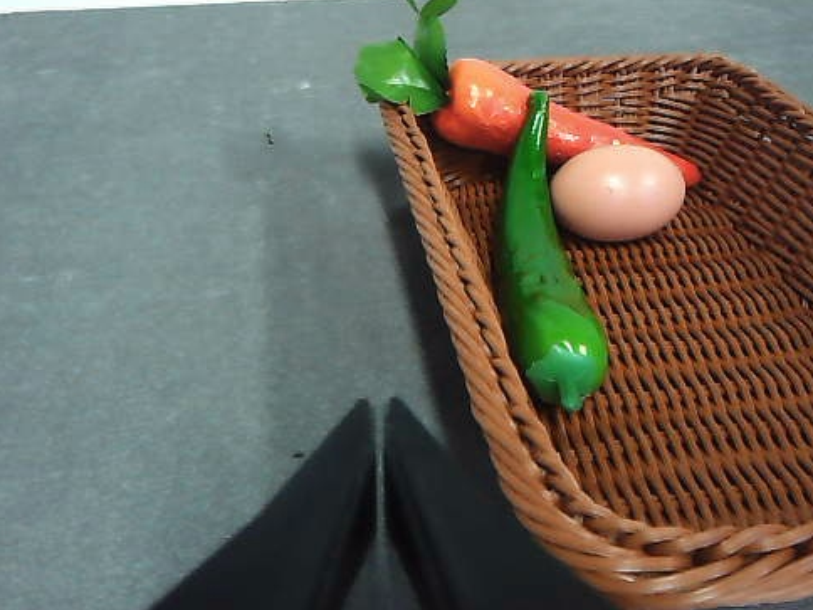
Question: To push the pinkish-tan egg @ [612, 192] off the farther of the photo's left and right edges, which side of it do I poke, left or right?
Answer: right

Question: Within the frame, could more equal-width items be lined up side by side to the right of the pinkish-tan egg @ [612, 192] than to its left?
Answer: no

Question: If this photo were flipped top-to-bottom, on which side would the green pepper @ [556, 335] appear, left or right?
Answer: right

